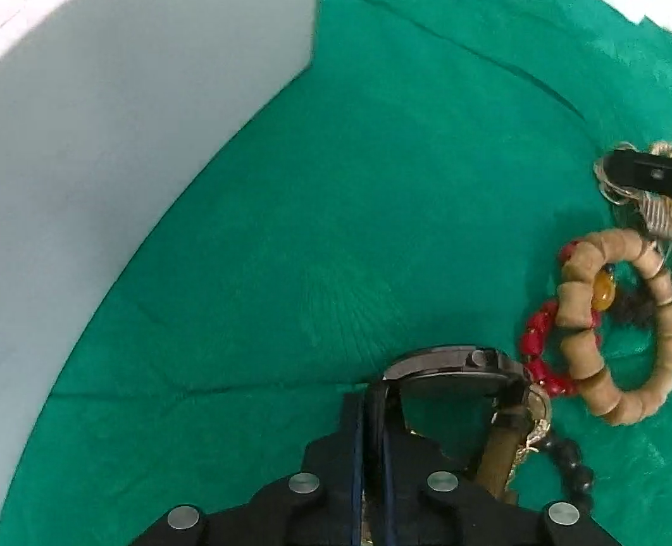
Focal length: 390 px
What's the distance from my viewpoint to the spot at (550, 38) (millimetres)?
211
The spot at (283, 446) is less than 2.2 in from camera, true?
nope
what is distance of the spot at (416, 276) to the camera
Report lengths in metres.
0.139
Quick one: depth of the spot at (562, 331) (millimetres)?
134
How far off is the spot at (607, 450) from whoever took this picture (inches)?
4.7
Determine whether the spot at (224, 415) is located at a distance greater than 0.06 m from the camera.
yep
